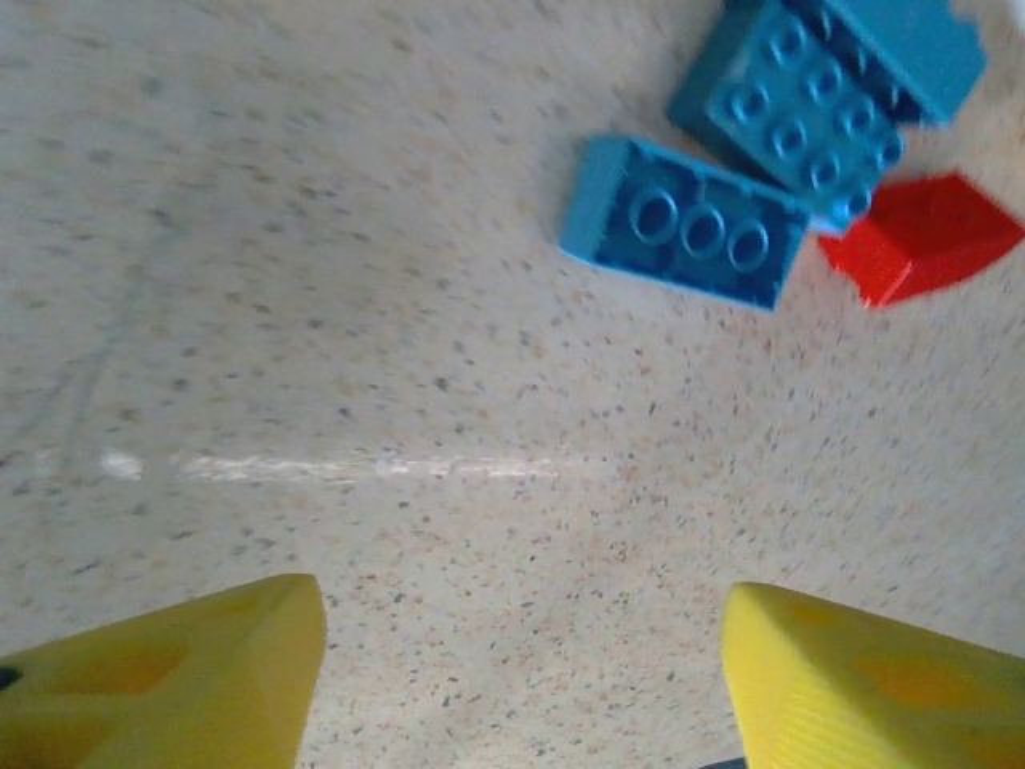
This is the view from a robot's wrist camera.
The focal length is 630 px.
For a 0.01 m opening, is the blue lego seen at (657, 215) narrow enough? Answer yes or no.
no
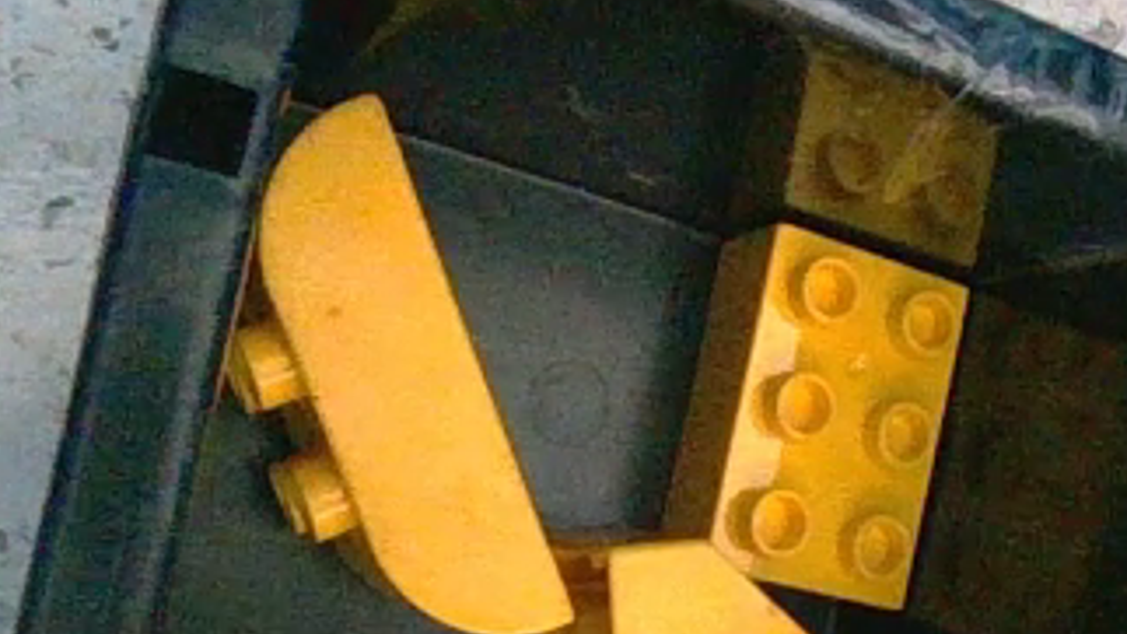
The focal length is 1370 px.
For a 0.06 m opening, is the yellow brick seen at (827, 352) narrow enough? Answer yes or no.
yes
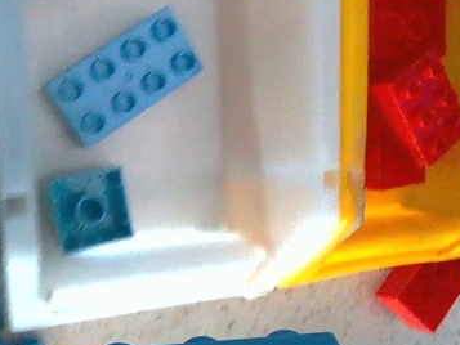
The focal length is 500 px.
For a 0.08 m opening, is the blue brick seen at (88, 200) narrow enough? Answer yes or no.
yes
